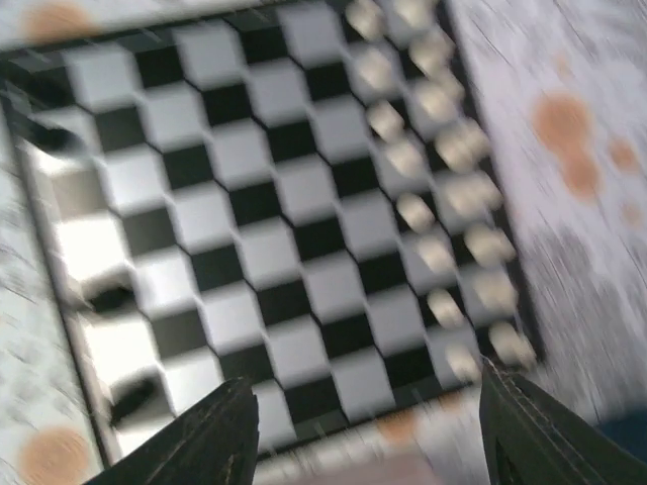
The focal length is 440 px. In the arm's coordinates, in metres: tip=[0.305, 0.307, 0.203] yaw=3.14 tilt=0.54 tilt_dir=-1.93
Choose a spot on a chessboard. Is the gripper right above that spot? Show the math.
Chessboard: pixel (252, 152)
Going straight down, the gripper lands at: (324, 317)
Offset right in the picture ≈ -0.044 m
Offset up in the picture ≈ 0.102 m
Picture right, in the arm's axes = (cos(yaw), sin(yaw)) = (cos(3.14), sin(3.14)) = (-1.000, 0.002)
Picture up, in the arm's axes = (-sin(yaw), cos(yaw)) = (-0.002, -1.000)
Move = offset right · picture right + offset up · picture up = -0.044 · (-1.000, 0.002) + 0.102 · (-0.002, -1.000) = (0.044, -0.102) m
New position = tip + move = (0.305, 0.307) + (0.044, -0.102) = (0.349, 0.205) m
Distance to move = √(0.044² + (-0.102)²) = 0.111 m
Lined up (within 0.02 m)? 0.111 ≥ 0.02, so no
